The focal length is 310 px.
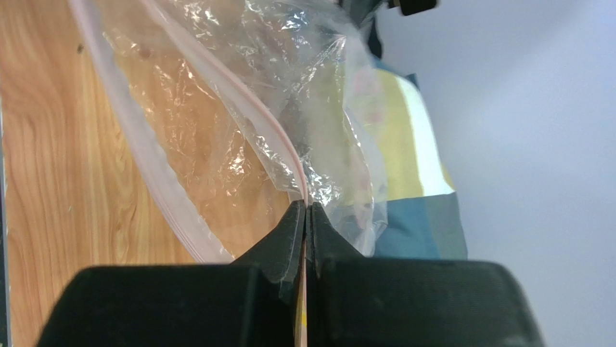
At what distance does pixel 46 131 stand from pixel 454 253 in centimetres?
52.2

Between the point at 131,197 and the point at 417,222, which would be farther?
the point at 417,222

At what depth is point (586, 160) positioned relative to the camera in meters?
0.567

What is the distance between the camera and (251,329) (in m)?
0.034

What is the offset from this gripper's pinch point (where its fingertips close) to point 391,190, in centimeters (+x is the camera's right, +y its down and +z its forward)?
(11.4, 0.6, 25.1)

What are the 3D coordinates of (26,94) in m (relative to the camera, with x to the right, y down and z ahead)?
(-0.226, -0.064, 0.250)

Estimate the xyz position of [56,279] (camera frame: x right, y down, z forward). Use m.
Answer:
(-0.194, 0.084, 0.241)

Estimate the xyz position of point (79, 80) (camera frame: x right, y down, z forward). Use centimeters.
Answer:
(-20.5, -8.4, 28.1)

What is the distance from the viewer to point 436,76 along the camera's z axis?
0.707 meters

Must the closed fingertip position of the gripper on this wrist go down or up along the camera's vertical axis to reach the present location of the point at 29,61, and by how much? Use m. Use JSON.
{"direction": "up", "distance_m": 0.109}

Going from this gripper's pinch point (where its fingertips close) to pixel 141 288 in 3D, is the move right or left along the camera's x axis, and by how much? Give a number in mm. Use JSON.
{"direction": "left", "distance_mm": 17}

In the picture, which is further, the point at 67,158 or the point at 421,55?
the point at 421,55

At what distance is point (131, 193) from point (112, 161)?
3.5 centimetres

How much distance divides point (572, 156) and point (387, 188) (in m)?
0.443

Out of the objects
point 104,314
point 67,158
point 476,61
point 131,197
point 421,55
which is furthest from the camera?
point 421,55

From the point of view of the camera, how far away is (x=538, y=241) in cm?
60.7

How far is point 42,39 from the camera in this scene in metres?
0.266

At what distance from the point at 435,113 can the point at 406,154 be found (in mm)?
331

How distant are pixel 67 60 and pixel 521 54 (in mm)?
755

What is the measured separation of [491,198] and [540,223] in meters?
0.095

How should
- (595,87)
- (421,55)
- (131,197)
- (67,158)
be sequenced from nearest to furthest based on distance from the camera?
(67,158), (131,197), (595,87), (421,55)

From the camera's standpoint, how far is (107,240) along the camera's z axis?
0.273 metres

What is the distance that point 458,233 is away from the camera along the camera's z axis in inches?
19.99

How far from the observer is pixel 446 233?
0.475 m

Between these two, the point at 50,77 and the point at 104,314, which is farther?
the point at 50,77

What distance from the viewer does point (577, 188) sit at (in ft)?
1.885

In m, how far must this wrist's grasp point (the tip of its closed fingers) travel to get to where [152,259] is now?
0.219
